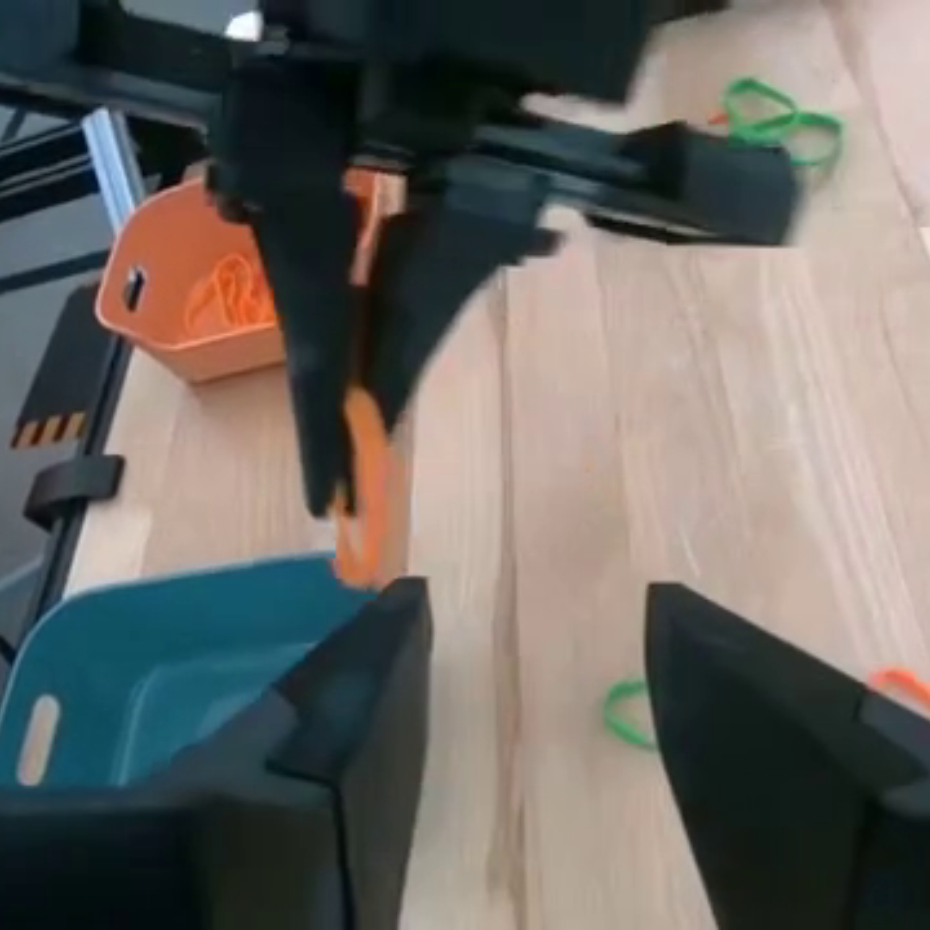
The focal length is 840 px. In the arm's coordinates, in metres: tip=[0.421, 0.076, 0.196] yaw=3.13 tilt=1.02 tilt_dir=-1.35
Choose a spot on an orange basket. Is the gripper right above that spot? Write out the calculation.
Orange basket: pixel (187, 306)
Going straight down, the gripper lands at: (714, 876)
Error right in the image ~ -0.242 m
Error up in the image ~ 0.308 m
Image right, in the arm's axes = (cos(yaw), sin(yaw)) = (cos(3.13), sin(3.13)) = (-1.000, 0.012)
Image up, in the arm's axes = (-sin(yaw), cos(yaw)) = (-0.012, -1.000)
Move = error right * image right + error up * image up = -0.242 * (-1.000, 0.012) + 0.308 * (-0.012, -1.000) = (0.238, -0.311) m
Goal = tip + move = (0.421, 0.076) + (0.238, -0.311) = (0.659, -0.235) m
Distance to move = sqrt(0.238**2 + (-0.311)**2) = 0.392 m
Lined up (within 0.02 m)? 0.392 >= 0.02, so no
